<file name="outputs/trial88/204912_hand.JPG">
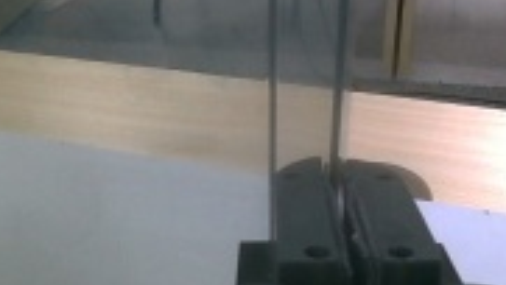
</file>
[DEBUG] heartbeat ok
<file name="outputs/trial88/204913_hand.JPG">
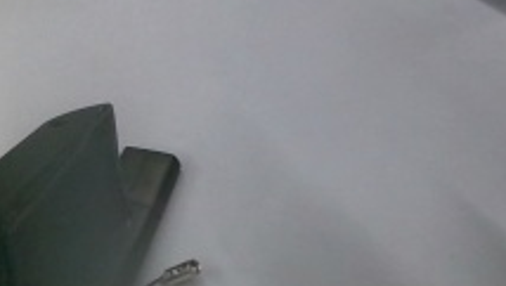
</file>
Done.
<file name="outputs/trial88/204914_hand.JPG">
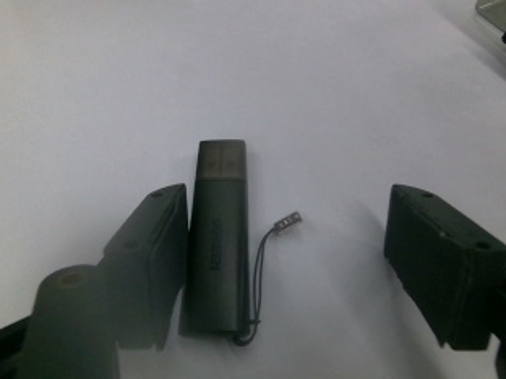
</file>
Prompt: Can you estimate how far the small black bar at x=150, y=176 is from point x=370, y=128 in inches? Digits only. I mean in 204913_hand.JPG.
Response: 2.4

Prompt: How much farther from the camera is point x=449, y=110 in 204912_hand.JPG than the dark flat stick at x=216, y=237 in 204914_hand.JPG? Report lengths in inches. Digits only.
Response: 9.7

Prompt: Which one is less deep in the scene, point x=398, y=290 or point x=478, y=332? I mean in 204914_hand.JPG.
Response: point x=478, y=332

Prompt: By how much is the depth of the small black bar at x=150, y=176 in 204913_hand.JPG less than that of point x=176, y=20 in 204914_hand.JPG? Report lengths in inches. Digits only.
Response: 0.9

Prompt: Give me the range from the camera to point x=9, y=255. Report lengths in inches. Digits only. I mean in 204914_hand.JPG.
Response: 4.4

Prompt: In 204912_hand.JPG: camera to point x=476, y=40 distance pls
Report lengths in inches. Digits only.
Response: 64.0

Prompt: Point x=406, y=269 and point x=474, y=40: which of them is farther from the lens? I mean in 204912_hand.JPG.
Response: point x=474, y=40

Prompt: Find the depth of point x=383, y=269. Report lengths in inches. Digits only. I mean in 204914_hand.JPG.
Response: 4.1

